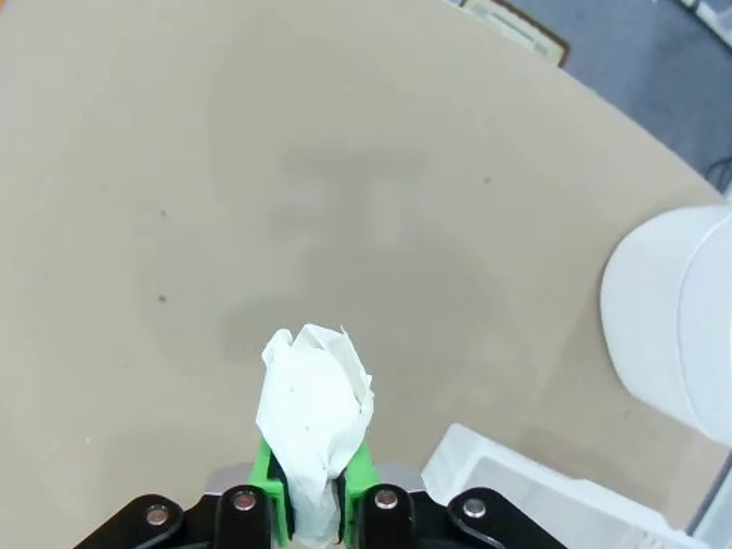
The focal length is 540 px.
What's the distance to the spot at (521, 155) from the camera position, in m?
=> 0.331 meters, roughly.
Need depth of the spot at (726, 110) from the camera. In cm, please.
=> Roughly 132.1 centimeters from the viewpoint.
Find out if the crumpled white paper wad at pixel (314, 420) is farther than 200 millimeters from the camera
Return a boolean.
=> false
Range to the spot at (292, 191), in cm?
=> It's 31.9 centimeters away.
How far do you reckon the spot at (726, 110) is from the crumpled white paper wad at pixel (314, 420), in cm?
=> Best guess: 171.7 centimeters.
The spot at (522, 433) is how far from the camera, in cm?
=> The depth is 34.2 centimeters.
